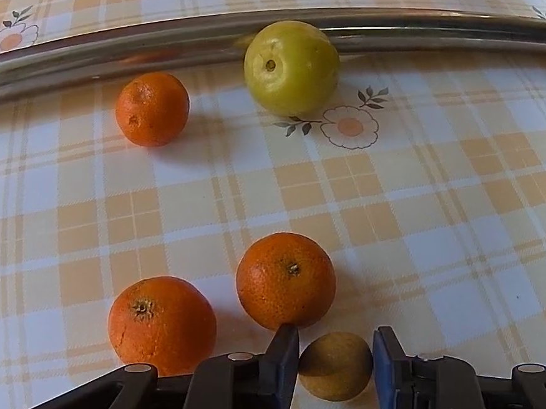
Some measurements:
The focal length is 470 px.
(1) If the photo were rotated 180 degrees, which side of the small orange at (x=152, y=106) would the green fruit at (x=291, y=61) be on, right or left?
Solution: left
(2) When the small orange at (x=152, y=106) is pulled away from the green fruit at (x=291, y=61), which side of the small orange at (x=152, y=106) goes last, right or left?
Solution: right
